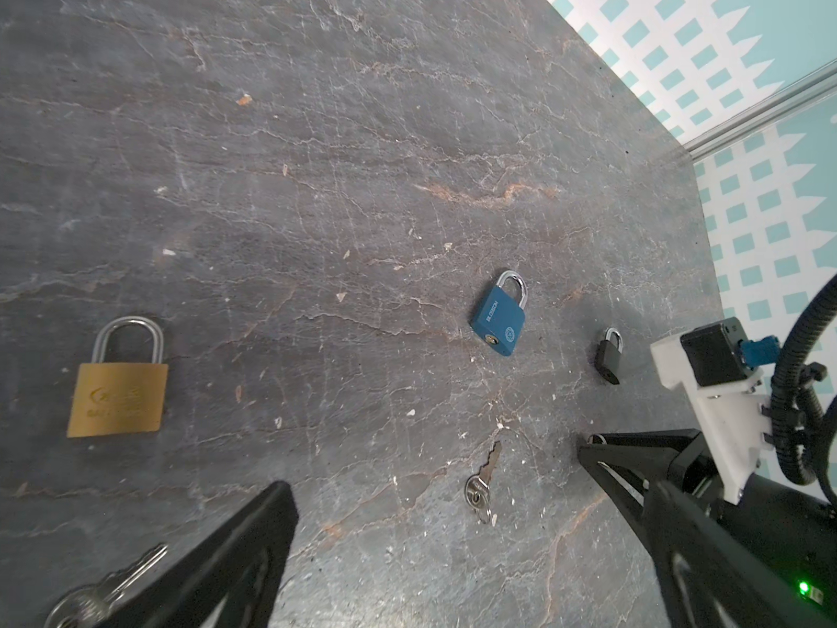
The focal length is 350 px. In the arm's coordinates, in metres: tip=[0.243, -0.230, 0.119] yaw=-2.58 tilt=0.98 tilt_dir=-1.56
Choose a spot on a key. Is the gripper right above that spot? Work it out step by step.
Key: pixel (82, 607)
Where the gripper would land: (328, 470)
Gap right in the picture ~ -0.078 m
Gap up in the picture ~ -0.036 m
Picture right, in the arm's axes = (cos(yaw), sin(yaw)) = (cos(-2.58), sin(-2.58)) = (-0.846, -0.533)
Picture up, in the arm's axes = (-sin(yaw), cos(yaw)) = (0.533, -0.846)
Move = gap right * picture right + gap up * picture up = -0.078 * (-0.846, -0.533) + (-0.036) * (0.533, -0.846) = (0.047, 0.072) m
Goal = tip + move = (0.243, -0.230) + (0.047, 0.072) = (0.290, -0.158) m
Distance to move = sqrt(0.047**2 + 0.072**2) = 0.086 m
Lined up (within 0.02 m)? 0.086 >= 0.02, so no
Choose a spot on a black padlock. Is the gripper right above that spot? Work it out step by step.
Black padlock: pixel (609, 351)
Where the gripper would land: (328, 470)
Gap right in the picture ~ 0.251 m
Gap up in the picture ~ 0.084 m
Picture right, in the arm's axes = (cos(yaw), sin(yaw)) = (cos(-2.58), sin(-2.58)) = (-0.846, -0.533)
Picture up, in the arm's axes = (-sin(yaw), cos(yaw)) = (0.533, -0.846)
Move = gap right * picture right + gap up * picture up = 0.251 * (-0.846, -0.533) + 0.084 * (0.533, -0.846) = (-0.168, -0.205) m
Goal = tip + move = (0.243, -0.230) + (-0.168, -0.205) = (0.075, -0.435) m
Distance to move = sqrt((-0.168)**2 + (-0.205)**2) = 0.265 m
Lined up (within 0.02 m)? 0.265 >= 0.02, so no
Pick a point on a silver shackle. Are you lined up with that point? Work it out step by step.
Silver shackle: pixel (121, 321)
Where the gripper would land: (328, 470)
Gap right in the picture ~ -0.089 m
Gap up in the picture ~ 0.057 m
Picture right, in the arm's axes = (cos(yaw), sin(yaw)) = (cos(-2.58), sin(-2.58)) = (-0.846, -0.533)
Picture up, in the arm's axes = (-sin(yaw), cos(yaw)) = (0.533, -0.846)
Move = gap right * picture right + gap up * picture up = -0.089 * (-0.846, -0.533) + 0.057 * (0.533, -0.846) = (0.106, -0.001) m
Goal = tip + move = (0.243, -0.230) + (0.106, -0.001) = (0.349, -0.231) m
Distance to move = sqrt(0.106**2 + (-0.001)**2) = 0.106 m
Lined up (within 0.02 m)? 0.106 >= 0.02, so no
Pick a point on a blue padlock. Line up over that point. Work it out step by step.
Blue padlock: pixel (498, 323)
Where the gripper would land: (328, 470)
Gap right in the picture ~ 0.104 m
Gap up in the picture ~ 0.086 m
Picture right, in the arm's axes = (cos(yaw), sin(yaw)) = (cos(-2.58), sin(-2.58)) = (-0.846, -0.533)
Picture up, in the arm's axes = (-sin(yaw), cos(yaw)) = (0.533, -0.846)
Move = gap right * picture right + gap up * picture up = 0.104 * (-0.846, -0.533) + 0.086 * (0.533, -0.846) = (-0.042, -0.128) m
Goal = tip + move = (0.243, -0.230) + (-0.042, -0.128) = (0.201, -0.358) m
Distance to move = sqrt((-0.042)**2 + (-0.128)**2) = 0.135 m
Lined up before the move (within 0.02 m)? 0.135 >= 0.02, so no
